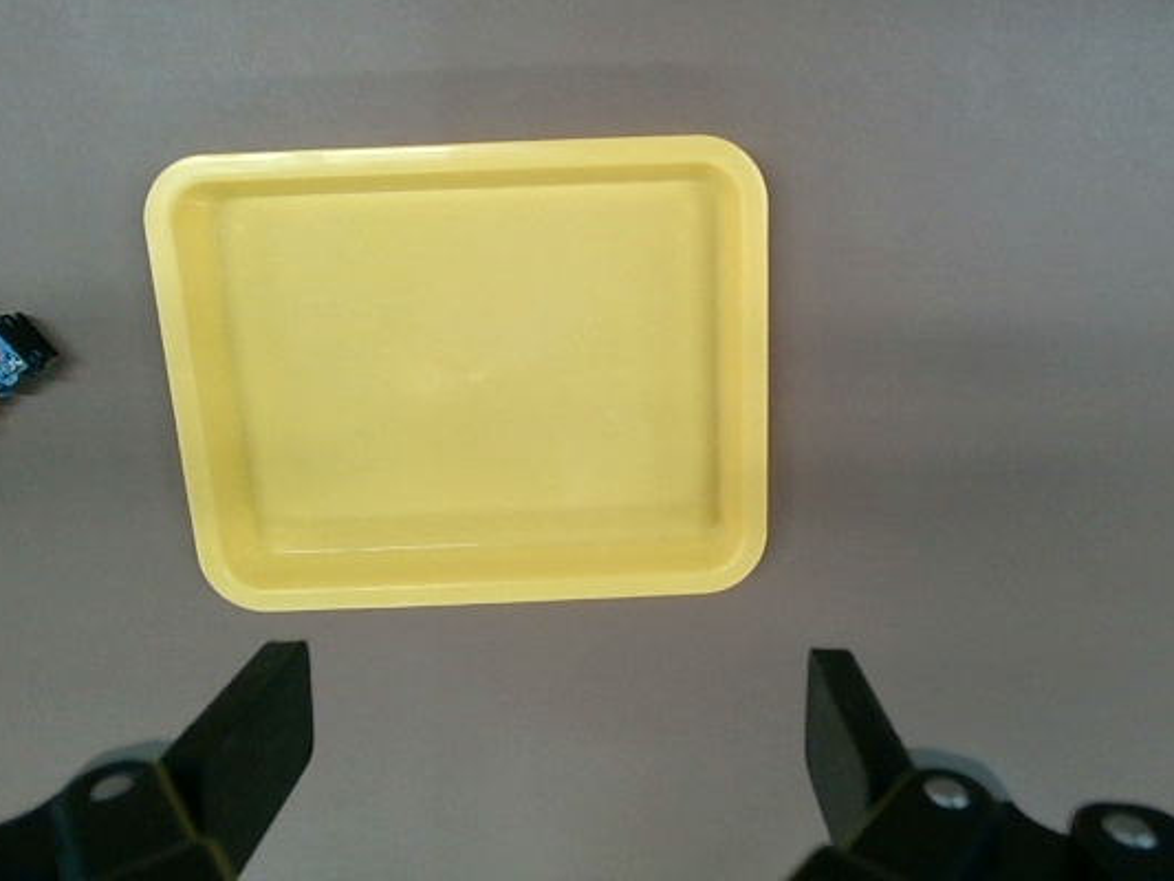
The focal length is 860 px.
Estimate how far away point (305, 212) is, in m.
0.481
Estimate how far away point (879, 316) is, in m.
0.502
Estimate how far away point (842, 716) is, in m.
0.124
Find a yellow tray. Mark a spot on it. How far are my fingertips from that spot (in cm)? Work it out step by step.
Where the fingertips would meet: at (568, 666), depth: about 16.4 cm
Yellow tray: at (470, 368), depth: about 50.4 cm
Ahead = object depth - fingertip depth = 50.4 - 16.4 = 34.0 cm
Right of the fingertips: about -8.0 cm
Down from the fingertips: about -5.2 cm
Straight-line distance = sqrt(ahead^2 + right^2 + down^2) = sqrt(34.0^2 + (-8.0)^2 + (-5.2)^2) = 35.3 cm
